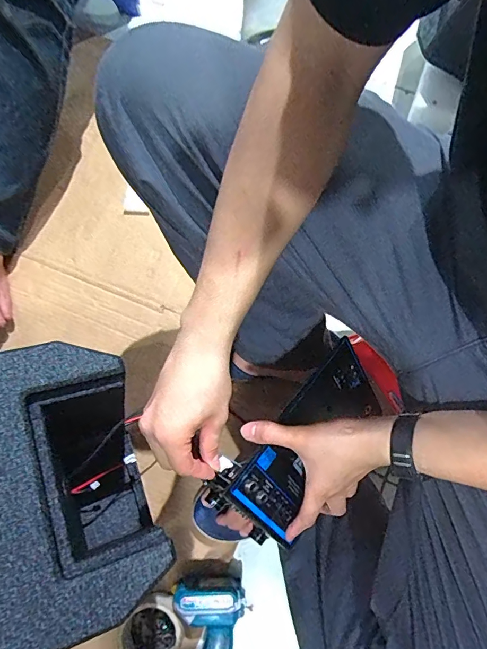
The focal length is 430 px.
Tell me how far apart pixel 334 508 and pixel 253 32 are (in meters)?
0.969

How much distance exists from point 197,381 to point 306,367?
326 millimetres

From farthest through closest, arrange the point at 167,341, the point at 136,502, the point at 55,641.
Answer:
the point at 167,341 > the point at 136,502 > the point at 55,641

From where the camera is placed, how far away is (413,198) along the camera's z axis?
0.397 meters

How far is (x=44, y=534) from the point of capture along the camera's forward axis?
13.50 inches

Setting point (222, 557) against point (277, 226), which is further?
point (222, 557)

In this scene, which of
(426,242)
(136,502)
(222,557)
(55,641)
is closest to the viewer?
(55,641)

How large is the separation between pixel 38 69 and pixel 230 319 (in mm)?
630

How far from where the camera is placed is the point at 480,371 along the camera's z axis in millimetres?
369

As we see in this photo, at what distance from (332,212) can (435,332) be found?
0.481 feet

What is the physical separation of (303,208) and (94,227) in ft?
2.021

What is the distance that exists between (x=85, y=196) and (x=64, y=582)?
728 mm

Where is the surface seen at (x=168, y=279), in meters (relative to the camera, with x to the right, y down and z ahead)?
(-0.138, -0.082, 0.815)

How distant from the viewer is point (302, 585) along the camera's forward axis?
0.459 m

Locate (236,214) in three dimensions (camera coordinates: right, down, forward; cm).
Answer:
(-0.4, -8.7, 34.6)

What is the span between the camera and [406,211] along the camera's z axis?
0.399 m

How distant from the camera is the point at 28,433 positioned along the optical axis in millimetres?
370

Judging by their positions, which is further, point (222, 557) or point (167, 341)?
point (167, 341)

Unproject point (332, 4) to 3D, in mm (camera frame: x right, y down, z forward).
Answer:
(57, -200, 278)

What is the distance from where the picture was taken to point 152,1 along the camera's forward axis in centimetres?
107.7

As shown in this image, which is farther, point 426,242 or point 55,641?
point 426,242

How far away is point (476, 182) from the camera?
0.312m

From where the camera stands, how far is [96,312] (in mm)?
794
